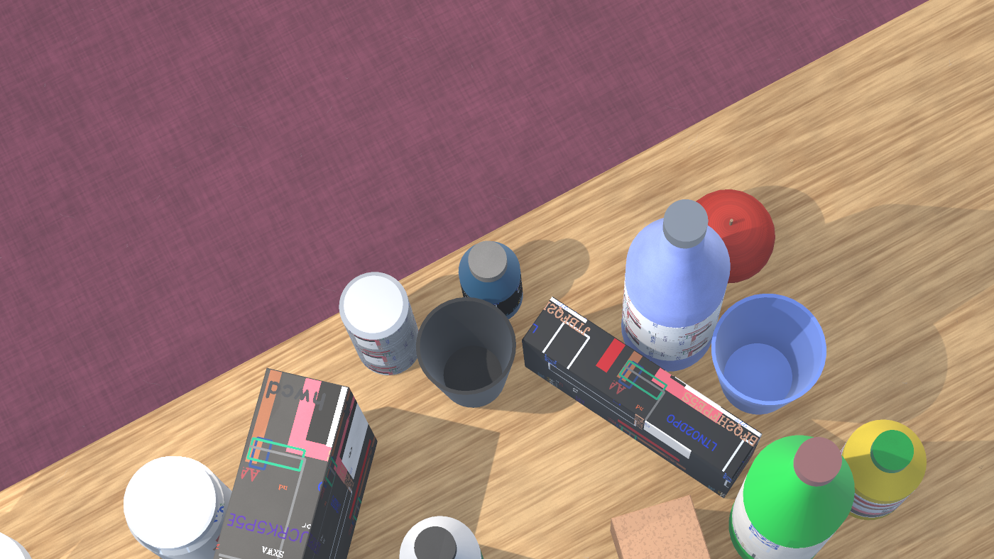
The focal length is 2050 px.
the bottle at [792, 499] distance from lens: 1.40 meters.
the spot at pixel [116, 418] distance from lens: 2.38 meters.
the cup at [767, 352] distance from lens: 1.66 meters.
the can at [380, 323] distance from lens: 1.54 meters.
the spot at pixel [792, 365] distance from lens: 1.65 meters.
the spot at pixel [33, 554] distance from lens: 1.64 meters.
the spot at pixel [359, 493] distance to camera: 1.62 meters.
range to the spot at pixel [663, 526]: 1.56 meters.
